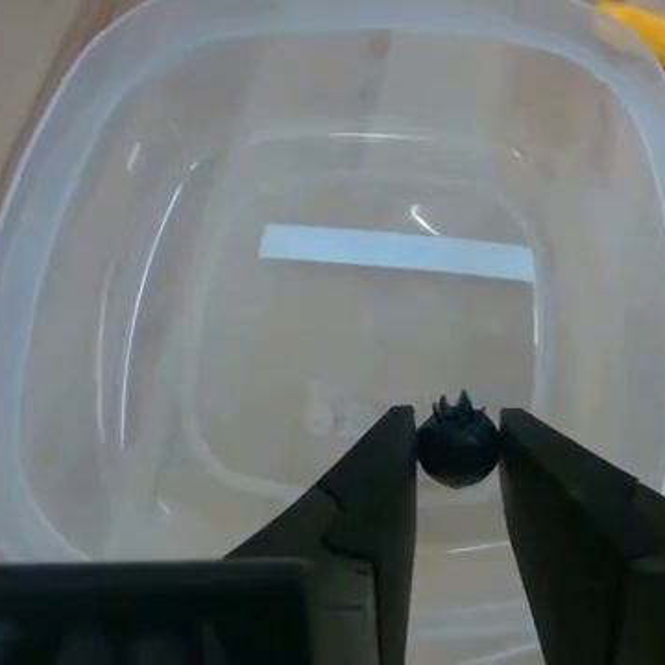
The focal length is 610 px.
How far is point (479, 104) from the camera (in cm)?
21.3
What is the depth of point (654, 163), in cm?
20.5
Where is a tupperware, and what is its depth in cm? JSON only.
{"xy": [69, 242], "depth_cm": 19.8}
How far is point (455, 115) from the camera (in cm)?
21.2
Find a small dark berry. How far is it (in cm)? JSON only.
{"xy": [455, 444], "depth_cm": 10.4}
